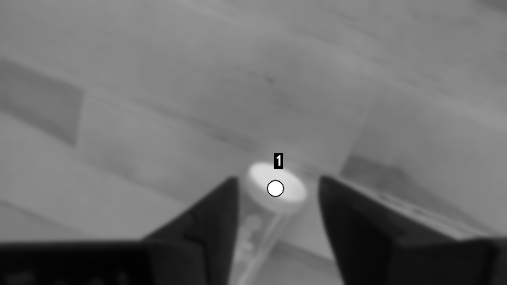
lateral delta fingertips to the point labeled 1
0.3 centimeters to the left.
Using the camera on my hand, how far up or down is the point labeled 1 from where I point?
Move 0.1 centimeters down.
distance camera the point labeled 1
Its depth is about 11.0 centimeters.
